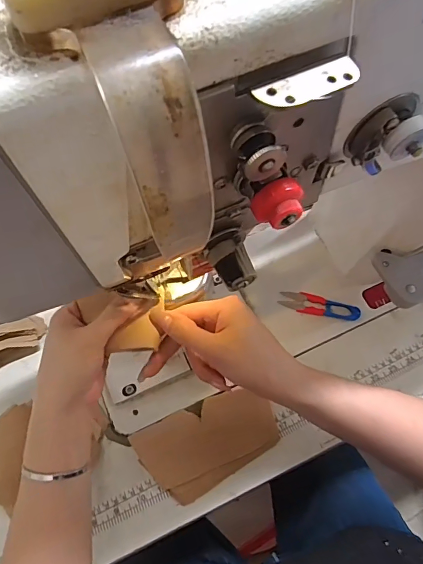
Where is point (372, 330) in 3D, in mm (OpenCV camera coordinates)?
(206, 62, 518)

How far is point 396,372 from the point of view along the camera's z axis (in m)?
0.49

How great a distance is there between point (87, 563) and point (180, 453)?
14.2 cm

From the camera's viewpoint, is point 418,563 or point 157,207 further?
point 418,563

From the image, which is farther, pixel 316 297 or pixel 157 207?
pixel 316 297

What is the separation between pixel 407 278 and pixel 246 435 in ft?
0.83

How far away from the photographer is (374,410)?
1.127 ft

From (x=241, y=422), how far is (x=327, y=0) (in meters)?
0.43

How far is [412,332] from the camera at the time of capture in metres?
0.52

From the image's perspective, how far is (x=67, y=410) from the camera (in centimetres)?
32.2

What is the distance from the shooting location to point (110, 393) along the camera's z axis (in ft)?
1.61

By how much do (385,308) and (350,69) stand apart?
436 mm

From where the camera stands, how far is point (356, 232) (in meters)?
0.48

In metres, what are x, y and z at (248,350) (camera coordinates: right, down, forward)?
(0.030, 0.055, 0.325)

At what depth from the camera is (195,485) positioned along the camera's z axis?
44.9 cm

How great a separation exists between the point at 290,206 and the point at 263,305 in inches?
14.86

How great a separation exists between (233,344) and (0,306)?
174 millimetres

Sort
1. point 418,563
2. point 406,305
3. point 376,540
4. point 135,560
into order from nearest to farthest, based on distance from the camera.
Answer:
point 418,563 → point 376,540 → point 406,305 → point 135,560

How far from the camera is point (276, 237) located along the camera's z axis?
584 millimetres

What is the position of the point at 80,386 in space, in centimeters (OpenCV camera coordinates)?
(-10.6, 8.4, 32.7)

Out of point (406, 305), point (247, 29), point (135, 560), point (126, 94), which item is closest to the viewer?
point (126, 94)

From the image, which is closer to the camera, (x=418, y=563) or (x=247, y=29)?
(x=247, y=29)

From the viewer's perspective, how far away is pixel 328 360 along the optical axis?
50.4cm
